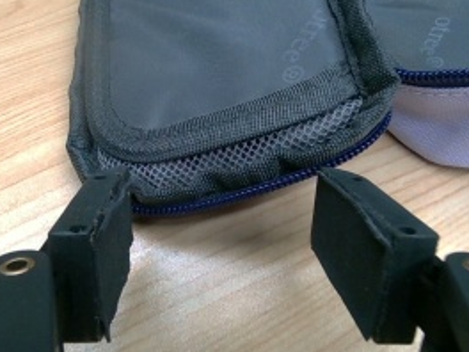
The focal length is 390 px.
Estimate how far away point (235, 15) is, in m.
0.15
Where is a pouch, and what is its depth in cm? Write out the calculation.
Location: (235, 80)
Edges: (71, 88), (393, 88)
Size in the image = 393 - 71 = 322 px
Real size ~ 9.8 cm
Distance from the camera = focal length * real size / size in the image = 390 * 9.8 / 322 = 11.9 cm
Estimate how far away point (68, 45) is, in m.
0.17
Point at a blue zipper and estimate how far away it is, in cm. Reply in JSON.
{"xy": [228, 198], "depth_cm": 10.5}
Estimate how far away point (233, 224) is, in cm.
12.5
